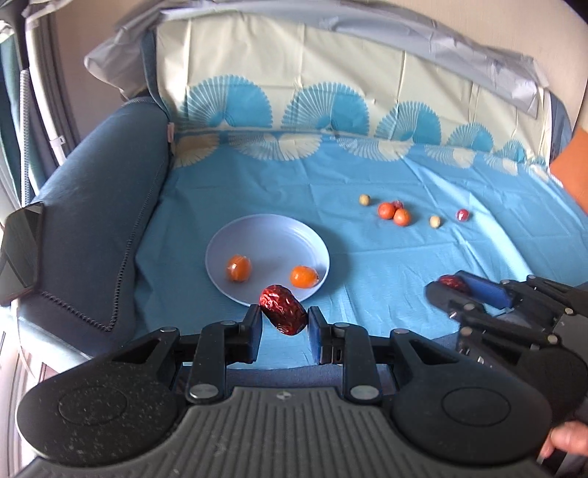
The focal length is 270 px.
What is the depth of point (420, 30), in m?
0.57
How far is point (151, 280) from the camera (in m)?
0.39
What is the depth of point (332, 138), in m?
0.75
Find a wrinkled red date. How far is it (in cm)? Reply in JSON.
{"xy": [456, 282], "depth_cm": 18.8}
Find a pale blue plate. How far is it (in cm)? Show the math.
Position in the image: (276, 243)
Endpoints: (205, 264), (328, 253)
Size in pixels = √((328 − 205)² + (264 − 253)²) = 123 px
Actual size ≈ 19.8 cm
Distance from the camera = focal length × actual size / size in pixels = 270 × 19.8 / 123 = 43.5 cm
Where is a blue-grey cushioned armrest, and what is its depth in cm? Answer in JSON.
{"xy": [101, 198], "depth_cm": 35.4}
